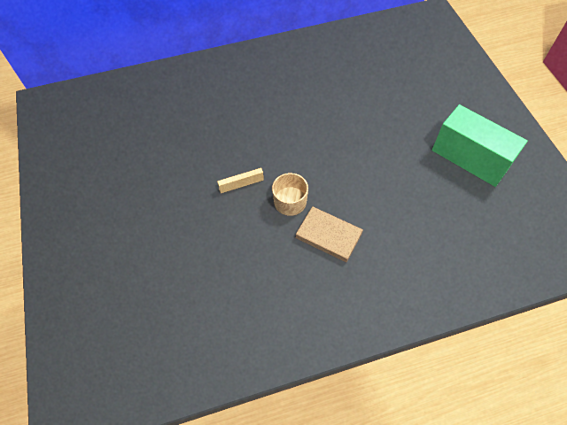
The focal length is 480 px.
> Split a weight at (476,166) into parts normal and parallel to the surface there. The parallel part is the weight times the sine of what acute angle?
about 90°
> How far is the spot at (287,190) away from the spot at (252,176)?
about 2.2in
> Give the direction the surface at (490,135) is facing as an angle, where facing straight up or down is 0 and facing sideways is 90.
about 0°
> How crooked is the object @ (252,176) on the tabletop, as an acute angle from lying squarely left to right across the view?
about 20°
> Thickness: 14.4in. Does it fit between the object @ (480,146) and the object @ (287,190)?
no
